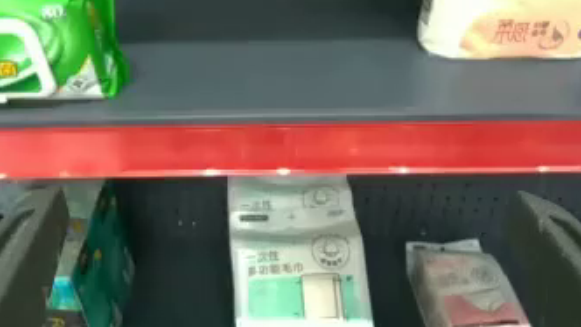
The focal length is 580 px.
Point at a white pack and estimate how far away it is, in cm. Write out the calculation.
Position in the image: (296, 250)
Edge pixels: (234, 285), (365, 277)
Size in the image = √((365 − 234)² + (285 − 277)²) = 131 px
Real size ≈ 17.0 cm
Distance = focal length × real size / size in the image = 580 × 17.0 / 131 = 75.3 cm
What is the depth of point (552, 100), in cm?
43.8
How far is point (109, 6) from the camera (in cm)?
44.9
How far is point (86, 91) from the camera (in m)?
0.471
